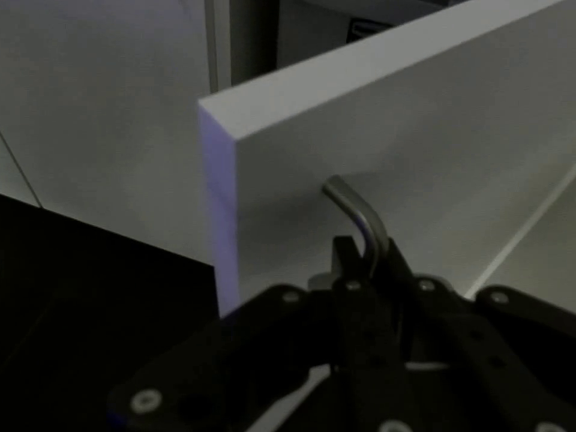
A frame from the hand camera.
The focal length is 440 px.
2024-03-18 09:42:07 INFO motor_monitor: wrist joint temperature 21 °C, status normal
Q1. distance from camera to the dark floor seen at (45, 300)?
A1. About 40.8 in

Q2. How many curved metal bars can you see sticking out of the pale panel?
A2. One

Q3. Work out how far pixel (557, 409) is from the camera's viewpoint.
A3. About 2.9 in

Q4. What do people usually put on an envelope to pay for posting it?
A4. A postage stamp

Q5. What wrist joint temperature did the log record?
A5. 21 °C

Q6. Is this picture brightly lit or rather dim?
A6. Rather dim

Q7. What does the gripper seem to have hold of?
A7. A curved metal handle

